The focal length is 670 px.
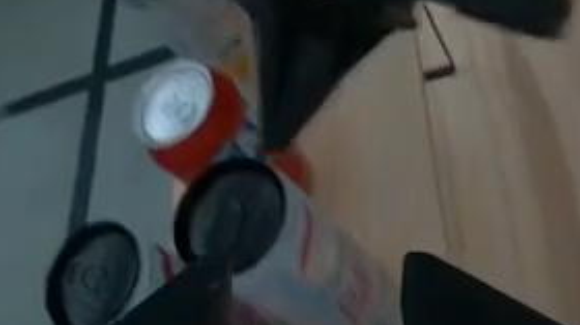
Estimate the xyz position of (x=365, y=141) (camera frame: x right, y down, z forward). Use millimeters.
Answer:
(49, -14, 450)

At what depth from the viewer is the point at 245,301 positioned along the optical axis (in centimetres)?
26.8

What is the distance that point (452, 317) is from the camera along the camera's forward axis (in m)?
0.083

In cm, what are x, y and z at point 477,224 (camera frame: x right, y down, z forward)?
(15.0, 5.0, 54.5)

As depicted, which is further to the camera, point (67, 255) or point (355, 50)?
point (67, 255)

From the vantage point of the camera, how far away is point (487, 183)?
55.6 cm

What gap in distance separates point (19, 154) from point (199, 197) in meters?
2.182

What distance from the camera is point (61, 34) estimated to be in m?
2.518

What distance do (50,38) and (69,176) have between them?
2.323 ft

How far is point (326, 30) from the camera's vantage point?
26.6 cm

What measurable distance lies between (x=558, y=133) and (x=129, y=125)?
1.695m

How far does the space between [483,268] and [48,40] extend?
234.2 centimetres

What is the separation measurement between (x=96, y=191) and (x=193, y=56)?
5.391 ft

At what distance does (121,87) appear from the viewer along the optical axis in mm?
2190

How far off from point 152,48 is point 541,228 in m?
1.873

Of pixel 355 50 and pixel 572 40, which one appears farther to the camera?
pixel 572 40

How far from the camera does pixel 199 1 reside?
43.0 centimetres

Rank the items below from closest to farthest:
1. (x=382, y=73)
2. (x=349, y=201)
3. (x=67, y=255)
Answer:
(x=67, y=255), (x=349, y=201), (x=382, y=73)

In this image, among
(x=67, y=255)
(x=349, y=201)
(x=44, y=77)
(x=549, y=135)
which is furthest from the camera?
(x=44, y=77)

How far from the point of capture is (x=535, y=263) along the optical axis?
0.510 m

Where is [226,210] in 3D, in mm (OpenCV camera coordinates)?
(-27, 20, 281)

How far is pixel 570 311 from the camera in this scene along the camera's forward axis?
485 mm
